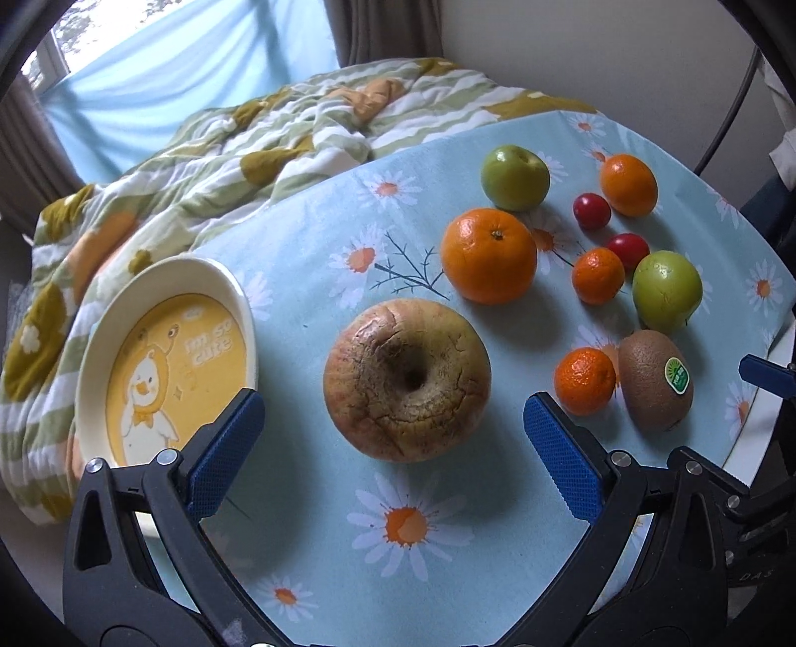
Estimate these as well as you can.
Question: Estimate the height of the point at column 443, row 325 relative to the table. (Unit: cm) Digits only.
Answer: 5.9

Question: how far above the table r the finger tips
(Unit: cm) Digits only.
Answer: 3.5

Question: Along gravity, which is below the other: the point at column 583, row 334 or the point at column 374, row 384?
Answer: point at column 583, row 334

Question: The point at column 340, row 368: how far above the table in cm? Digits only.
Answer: 5.9

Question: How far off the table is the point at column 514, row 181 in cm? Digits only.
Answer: 3.5

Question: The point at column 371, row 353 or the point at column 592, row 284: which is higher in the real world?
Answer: point at column 371, row 353

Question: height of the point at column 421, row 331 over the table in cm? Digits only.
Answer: 6.1

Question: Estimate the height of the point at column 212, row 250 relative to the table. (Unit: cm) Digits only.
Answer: 0.0

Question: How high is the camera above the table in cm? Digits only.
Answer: 16.5

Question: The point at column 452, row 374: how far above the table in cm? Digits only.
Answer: 5.5

